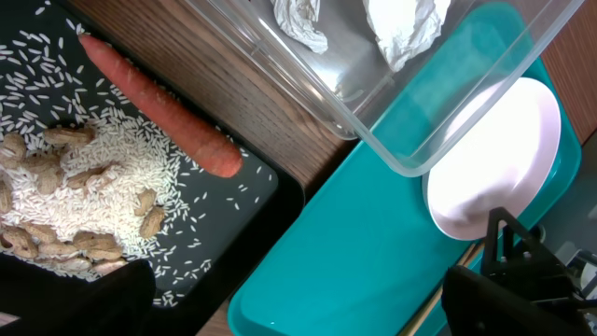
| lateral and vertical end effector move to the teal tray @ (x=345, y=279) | 5.2cm to the right, 19.0cm down |
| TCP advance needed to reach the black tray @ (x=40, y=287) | 9.3cm |
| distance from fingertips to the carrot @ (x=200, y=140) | 14.5cm |
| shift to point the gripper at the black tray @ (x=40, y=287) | 19.6cm to the left, 10.9cm down |
